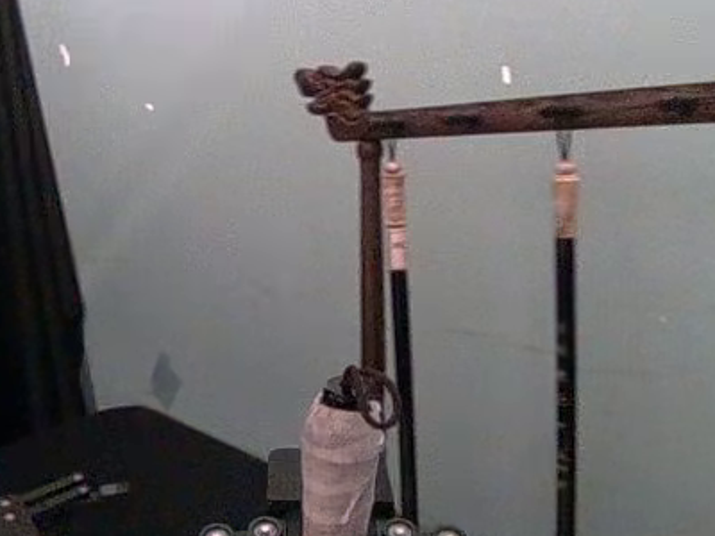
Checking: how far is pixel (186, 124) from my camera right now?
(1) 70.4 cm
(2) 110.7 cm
(1) 70.4 cm

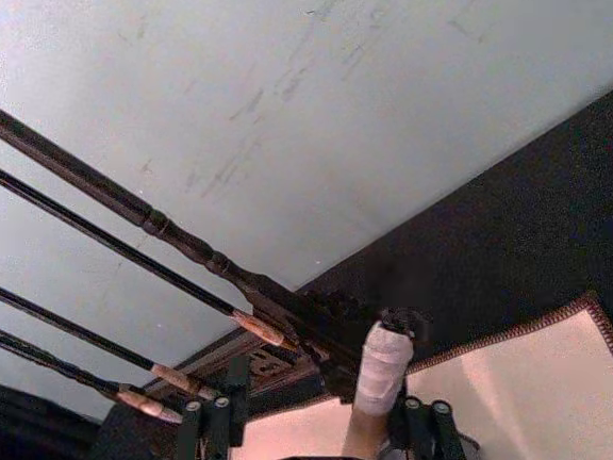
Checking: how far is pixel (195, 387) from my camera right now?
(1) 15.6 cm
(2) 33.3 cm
(2) 33.3 cm

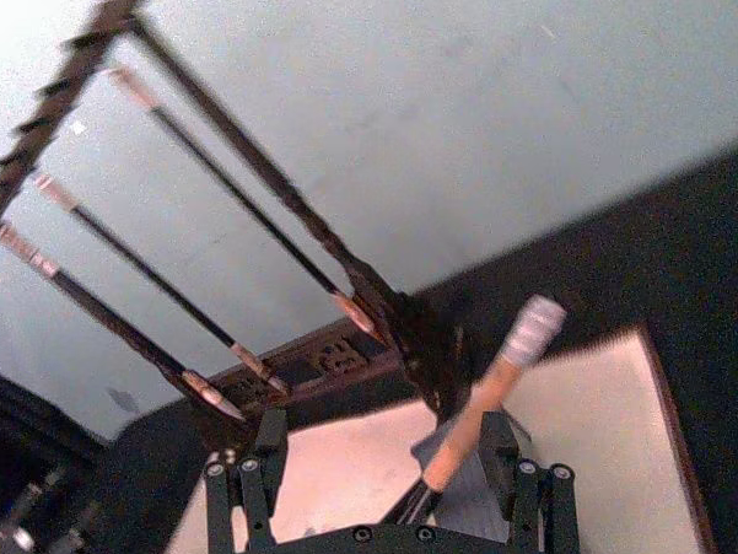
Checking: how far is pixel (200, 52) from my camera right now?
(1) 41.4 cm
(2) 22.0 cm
(1) 41.4 cm

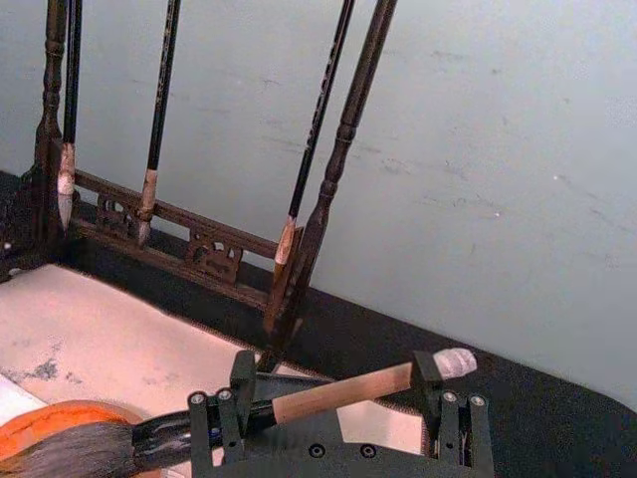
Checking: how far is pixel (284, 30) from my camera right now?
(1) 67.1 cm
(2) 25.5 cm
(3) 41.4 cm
(3) 41.4 cm

